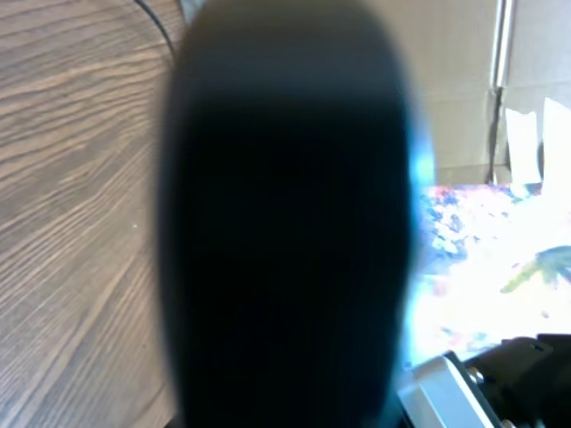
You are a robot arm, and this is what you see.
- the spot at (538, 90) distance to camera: 0.789 m
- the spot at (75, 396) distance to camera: 0.279 m
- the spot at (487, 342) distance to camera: 1.186 m
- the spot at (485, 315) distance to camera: 1.134 m
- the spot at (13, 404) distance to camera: 0.232 m
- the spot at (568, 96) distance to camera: 0.783 m
